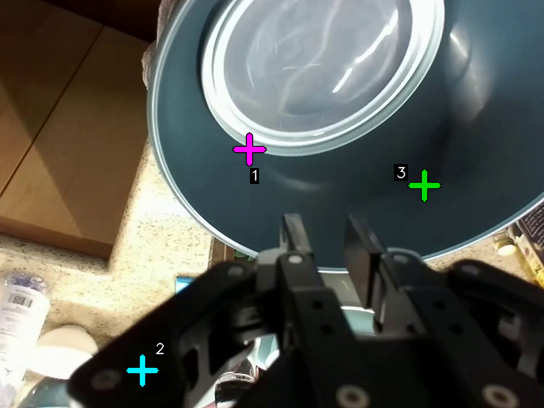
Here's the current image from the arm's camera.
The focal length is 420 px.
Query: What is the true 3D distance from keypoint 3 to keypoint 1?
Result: approx. 16.8cm
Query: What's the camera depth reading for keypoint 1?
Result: approx. 38.0cm
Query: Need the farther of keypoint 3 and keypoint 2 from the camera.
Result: keypoint 3
